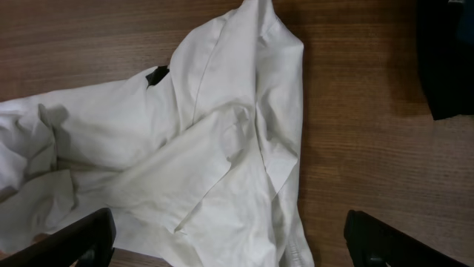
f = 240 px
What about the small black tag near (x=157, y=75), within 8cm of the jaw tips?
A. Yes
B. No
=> B
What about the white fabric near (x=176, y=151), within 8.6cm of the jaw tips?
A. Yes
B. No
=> B
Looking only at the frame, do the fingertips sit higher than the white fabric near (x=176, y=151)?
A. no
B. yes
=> A
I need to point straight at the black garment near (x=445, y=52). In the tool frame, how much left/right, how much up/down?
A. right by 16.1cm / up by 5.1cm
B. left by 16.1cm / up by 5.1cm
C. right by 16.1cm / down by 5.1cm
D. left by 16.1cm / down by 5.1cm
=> A
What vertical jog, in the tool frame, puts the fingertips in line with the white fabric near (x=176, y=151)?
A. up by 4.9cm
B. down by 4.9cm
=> B
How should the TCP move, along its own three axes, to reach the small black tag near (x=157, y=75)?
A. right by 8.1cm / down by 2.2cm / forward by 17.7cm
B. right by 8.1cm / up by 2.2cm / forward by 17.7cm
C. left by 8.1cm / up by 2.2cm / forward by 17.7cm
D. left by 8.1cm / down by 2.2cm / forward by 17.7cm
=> C
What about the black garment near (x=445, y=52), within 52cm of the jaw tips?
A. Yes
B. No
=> A
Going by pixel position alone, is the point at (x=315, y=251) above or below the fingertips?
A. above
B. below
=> B
